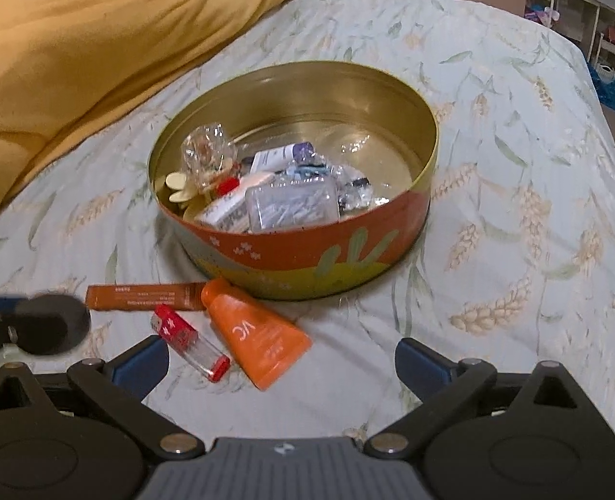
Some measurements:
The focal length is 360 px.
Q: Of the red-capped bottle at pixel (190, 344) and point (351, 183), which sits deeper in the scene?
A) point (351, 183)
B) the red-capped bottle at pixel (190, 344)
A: A
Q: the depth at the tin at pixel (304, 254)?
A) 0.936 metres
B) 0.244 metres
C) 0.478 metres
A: B
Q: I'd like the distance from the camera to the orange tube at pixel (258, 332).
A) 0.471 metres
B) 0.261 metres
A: B
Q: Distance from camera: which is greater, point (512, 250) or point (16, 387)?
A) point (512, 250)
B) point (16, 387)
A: A
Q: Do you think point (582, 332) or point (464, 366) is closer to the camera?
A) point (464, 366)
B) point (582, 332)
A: A
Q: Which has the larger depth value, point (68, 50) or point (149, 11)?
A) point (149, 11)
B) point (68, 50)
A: A
